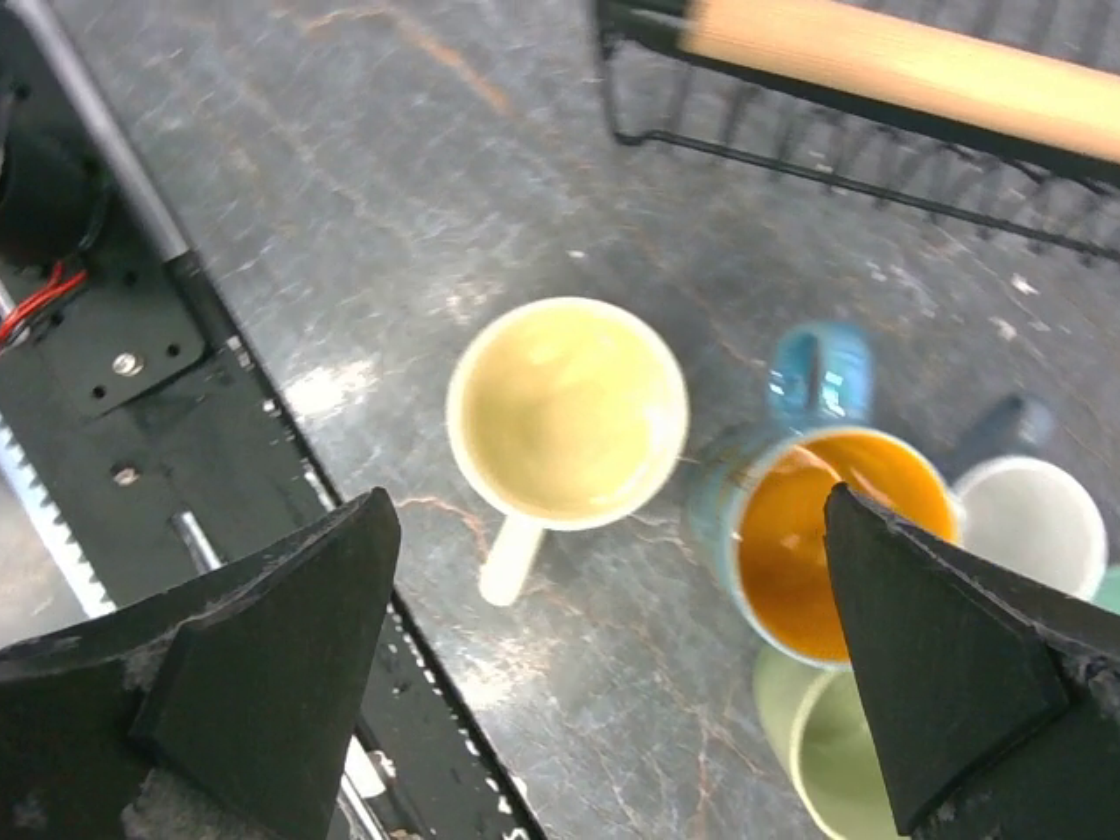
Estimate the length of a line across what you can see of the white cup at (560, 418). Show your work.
Real size ~ 9.2 cm
Edge pixels: (471, 485), (664, 341)
Size in pixels = sqrt((664 - 471)**2 + (485 - 341)**2) = 241 px
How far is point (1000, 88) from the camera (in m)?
0.182
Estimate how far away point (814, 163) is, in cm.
37.9
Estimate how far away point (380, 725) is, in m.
0.370
